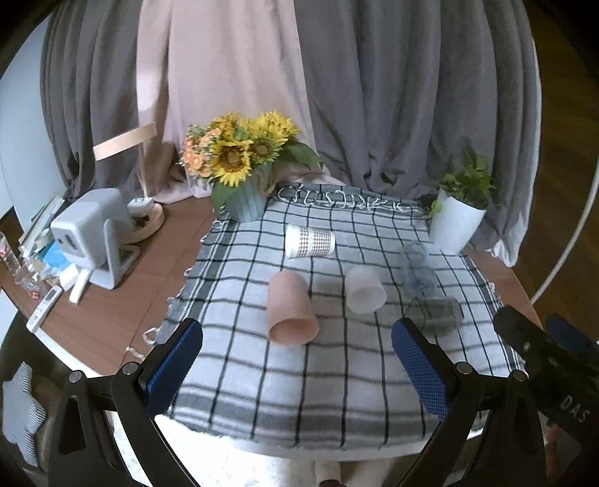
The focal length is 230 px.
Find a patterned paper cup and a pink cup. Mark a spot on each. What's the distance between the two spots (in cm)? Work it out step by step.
Patterned paper cup: pixel (309, 242), depth ≈ 45.3 cm
Pink cup: pixel (290, 309), depth ≈ 30.5 cm
Difference across the image ≈ 10.4 cm
Depth difference = 45.3 − 30.5 = 14.8 cm
Total distance = √(difference across the image² + depth difference²) = √(10.4² + 14.8²) = 18.1 cm
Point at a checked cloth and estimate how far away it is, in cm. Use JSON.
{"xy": [299, 375], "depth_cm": 29.9}
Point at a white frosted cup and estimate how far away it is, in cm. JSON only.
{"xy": [365, 290], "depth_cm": 35.6}
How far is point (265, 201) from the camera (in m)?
0.599
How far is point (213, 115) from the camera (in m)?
0.509
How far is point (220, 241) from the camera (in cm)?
52.0
